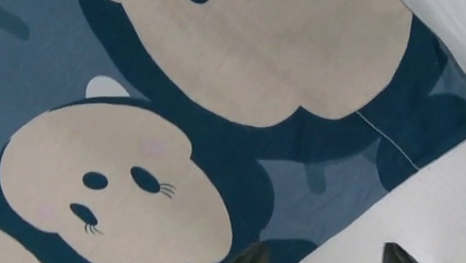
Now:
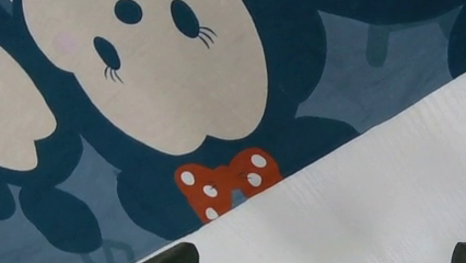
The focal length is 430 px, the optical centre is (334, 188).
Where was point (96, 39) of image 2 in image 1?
[72, 205]
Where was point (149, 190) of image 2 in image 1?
out of view
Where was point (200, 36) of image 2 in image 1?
[162, 191]
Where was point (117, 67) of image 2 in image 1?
[95, 223]
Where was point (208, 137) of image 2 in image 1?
out of view
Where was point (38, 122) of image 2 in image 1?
out of view
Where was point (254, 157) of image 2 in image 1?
out of view
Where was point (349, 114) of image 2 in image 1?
[306, 232]
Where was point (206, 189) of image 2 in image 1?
out of view
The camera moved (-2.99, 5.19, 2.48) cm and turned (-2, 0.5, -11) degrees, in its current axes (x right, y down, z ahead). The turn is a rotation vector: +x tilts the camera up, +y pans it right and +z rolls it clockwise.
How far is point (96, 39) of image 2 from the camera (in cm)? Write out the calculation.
Same point in image 1: (72, 205)
Lens distortion: small
Corrected for the turn = (72, 205) rotated by (2, -0.5, 11) degrees = (70, 139)
Disparity in y = 139 - 39 = 100 px
Pixels from centre = 139 - 188 = -49 px
Depth = (focal length * move down - pixels from centre * move ahead) / disparity = (430 * 5.19 - (-49) * 2.48) / 100 = (2231.7 - (-121.52)) / 100 = 2353.22 / 100 = 23.5 cm
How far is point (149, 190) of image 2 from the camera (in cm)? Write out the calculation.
Same point in image 1: out of view, so can't triangulate
Depth: about 29.4 cm
